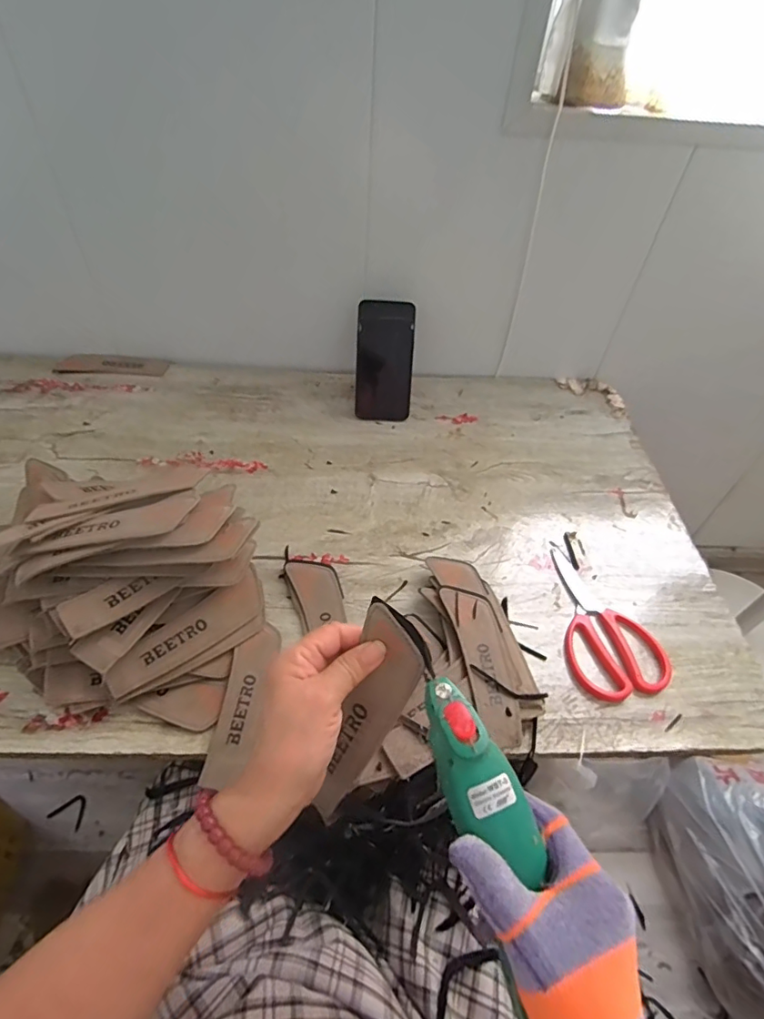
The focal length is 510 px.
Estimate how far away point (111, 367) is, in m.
0.82
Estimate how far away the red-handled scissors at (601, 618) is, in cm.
56.5
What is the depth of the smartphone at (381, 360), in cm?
75.5
